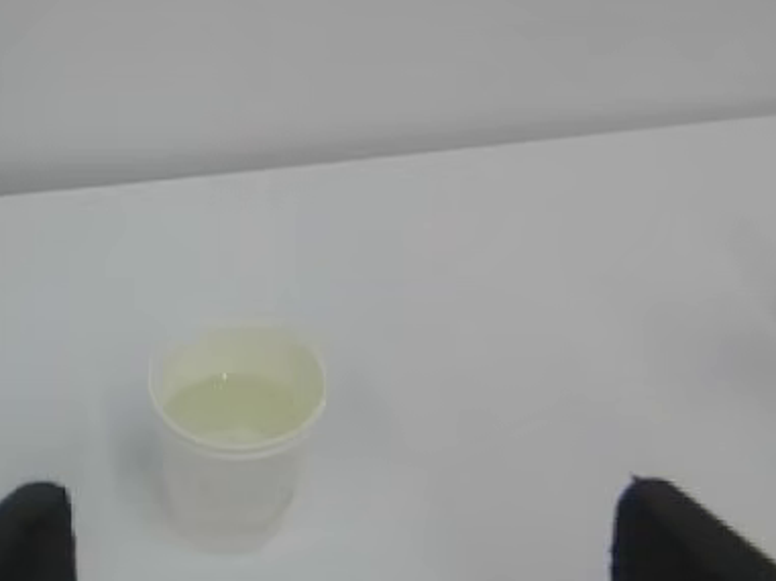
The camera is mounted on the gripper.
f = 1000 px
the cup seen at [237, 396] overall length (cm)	9.7
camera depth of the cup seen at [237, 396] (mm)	451
